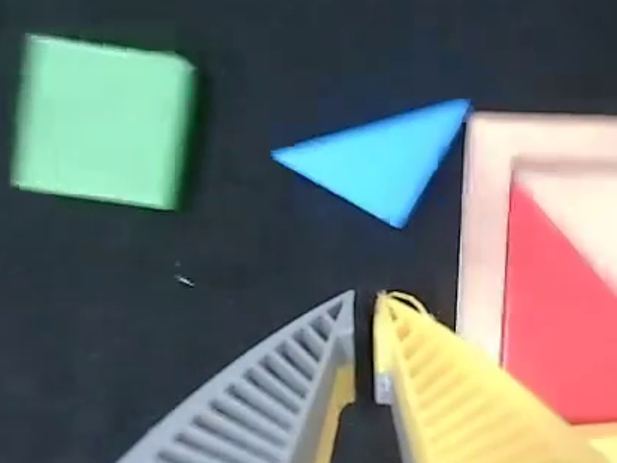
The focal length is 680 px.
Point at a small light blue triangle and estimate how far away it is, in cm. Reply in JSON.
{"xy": [377, 159], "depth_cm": 15.9}
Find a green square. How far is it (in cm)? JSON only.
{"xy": [102, 121], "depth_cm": 15.3}
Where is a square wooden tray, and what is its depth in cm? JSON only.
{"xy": [481, 235], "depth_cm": 16.4}
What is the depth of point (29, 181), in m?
0.155
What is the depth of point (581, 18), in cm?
16.3
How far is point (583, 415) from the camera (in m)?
0.168
